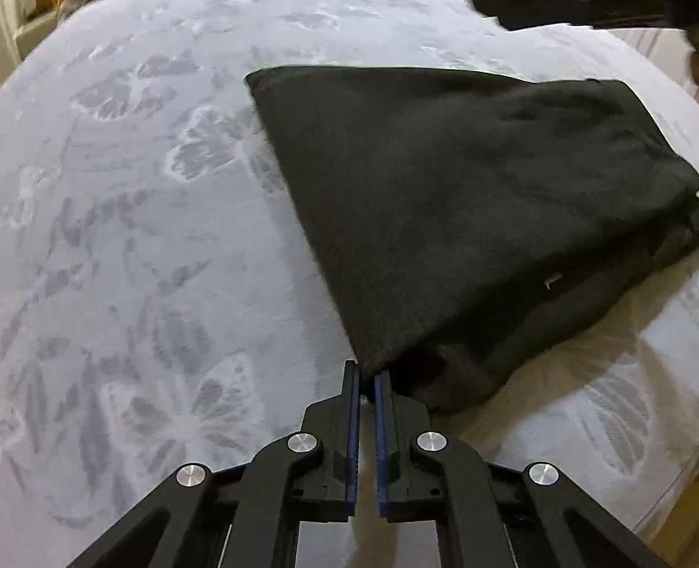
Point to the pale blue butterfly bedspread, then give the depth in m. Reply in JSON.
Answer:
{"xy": [106, 241], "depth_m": 0.157}

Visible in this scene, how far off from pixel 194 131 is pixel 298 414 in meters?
0.19

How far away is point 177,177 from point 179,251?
0.06 meters

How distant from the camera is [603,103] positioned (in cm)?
22.1

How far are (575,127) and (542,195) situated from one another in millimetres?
102

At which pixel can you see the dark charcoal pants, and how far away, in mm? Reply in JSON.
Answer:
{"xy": [472, 196], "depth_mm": 168}

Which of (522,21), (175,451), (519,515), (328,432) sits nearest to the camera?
(519,515)

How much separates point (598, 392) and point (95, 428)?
221mm

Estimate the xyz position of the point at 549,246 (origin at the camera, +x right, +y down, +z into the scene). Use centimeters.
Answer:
(9.6, -1.8, 15.3)

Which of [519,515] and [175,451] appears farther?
[175,451]

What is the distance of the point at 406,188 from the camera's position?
17.0cm

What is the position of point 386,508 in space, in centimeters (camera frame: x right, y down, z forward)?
(0.7, 4.7, 6.5)

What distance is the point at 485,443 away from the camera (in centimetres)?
12.2

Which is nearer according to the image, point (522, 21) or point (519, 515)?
point (519, 515)

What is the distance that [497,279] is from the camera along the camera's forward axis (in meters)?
0.14

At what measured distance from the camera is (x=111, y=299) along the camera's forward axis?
14.0 centimetres

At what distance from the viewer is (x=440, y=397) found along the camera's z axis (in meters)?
0.12

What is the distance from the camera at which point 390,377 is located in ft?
0.42

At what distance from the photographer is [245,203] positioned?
0.17m
